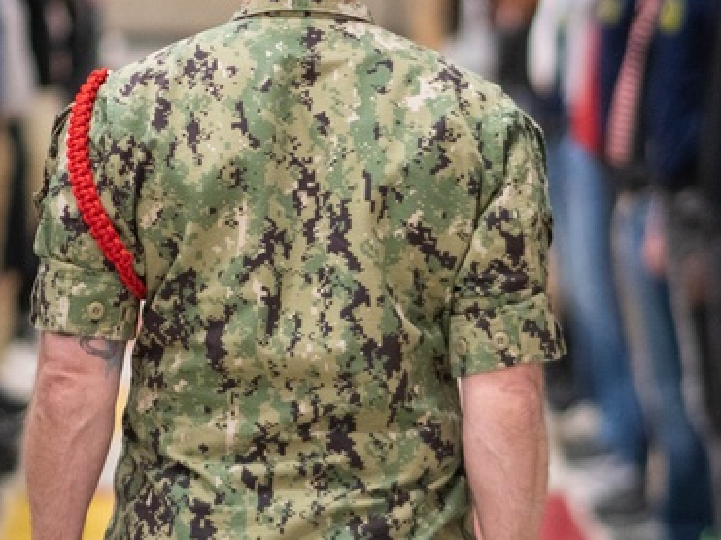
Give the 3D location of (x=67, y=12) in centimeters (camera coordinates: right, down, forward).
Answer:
(-121, -106, 1938)

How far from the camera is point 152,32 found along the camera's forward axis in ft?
156

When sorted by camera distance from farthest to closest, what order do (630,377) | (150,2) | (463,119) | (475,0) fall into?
(150,2) > (475,0) > (630,377) > (463,119)

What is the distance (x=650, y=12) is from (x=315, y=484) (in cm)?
814

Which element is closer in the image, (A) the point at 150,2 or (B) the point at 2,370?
(B) the point at 2,370

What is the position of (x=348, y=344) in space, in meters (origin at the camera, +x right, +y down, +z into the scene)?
(-0.01, 0.08, 5.00)

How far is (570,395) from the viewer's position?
1841 cm

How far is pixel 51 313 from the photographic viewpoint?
5.06m

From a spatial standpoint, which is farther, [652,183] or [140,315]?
[652,183]

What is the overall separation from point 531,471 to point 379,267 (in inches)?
10.8

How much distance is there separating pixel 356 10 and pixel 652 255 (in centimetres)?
779

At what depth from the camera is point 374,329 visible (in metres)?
5.01

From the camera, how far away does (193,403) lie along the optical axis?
16.7 feet

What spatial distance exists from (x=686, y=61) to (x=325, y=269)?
7435mm

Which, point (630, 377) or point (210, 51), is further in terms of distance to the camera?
point (630, 377)

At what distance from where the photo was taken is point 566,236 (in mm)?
16821

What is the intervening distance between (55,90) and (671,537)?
6802 mm

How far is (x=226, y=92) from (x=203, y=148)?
0.21 feet

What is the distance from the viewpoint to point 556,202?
59.3 ft

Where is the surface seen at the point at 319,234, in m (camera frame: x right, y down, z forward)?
(-0.04, -0.04, 4.99)

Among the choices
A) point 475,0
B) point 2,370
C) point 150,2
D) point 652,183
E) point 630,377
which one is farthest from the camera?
point 150,2

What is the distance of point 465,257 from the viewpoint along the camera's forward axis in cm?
501

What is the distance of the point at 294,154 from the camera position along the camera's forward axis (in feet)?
16.3
